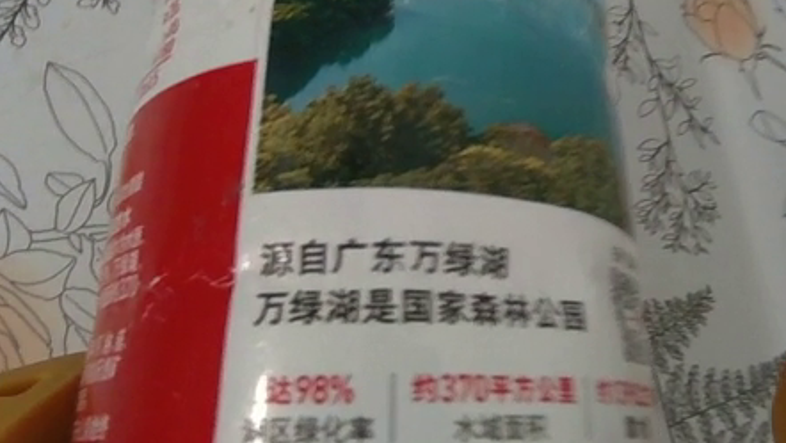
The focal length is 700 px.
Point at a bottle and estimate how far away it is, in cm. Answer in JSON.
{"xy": [367, 347], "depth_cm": 5.2}
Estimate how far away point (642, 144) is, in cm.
13.9
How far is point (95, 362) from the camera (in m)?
0.064
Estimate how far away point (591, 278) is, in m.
0.062
